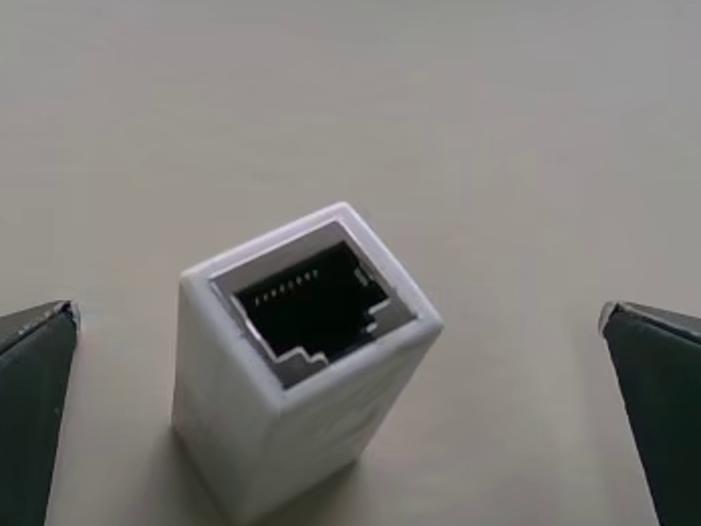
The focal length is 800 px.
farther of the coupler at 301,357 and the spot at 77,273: The spot at 77,273.
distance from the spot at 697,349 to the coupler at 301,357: 0.041 meters.
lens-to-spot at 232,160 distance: 0.131 meters.
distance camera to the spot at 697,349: 0.085 meters.
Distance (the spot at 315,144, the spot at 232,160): 0.015 meters.
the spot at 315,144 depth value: 0.136 meters.
